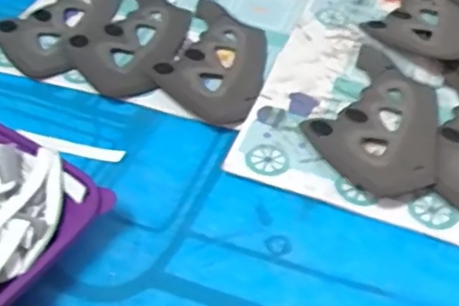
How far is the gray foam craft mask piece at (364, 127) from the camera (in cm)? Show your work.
Endpoints: (363, 45), (428, 186)
Physical size: about 15.3 cm
Size in pixels = sqrt((428 - 363)^2 + (186 - 45)^2) = 155 px
Focal length: about 620 px
Distance from the camera = focal length * physical size / size in pixels = 620 * 15.3 / 155 = 61.2 cm
